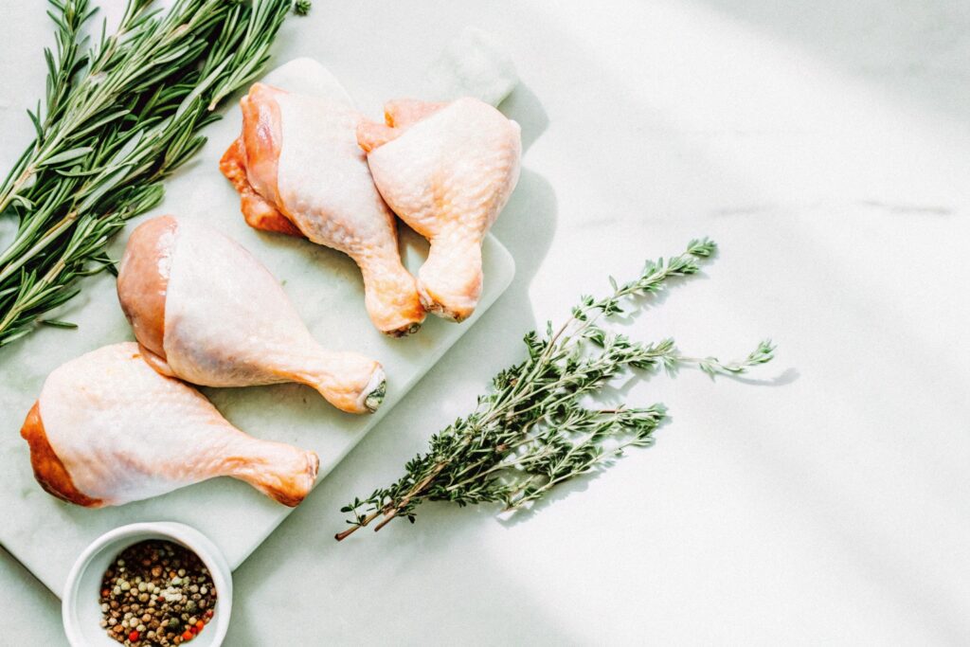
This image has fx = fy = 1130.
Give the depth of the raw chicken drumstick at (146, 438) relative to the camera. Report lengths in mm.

Around 504 millimetres.

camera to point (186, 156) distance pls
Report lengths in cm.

Around 53.5 centimetres.

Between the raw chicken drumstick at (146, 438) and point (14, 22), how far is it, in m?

Around 0.220 metres.

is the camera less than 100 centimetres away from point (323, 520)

Yes.

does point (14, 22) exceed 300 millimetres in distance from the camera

Yes.

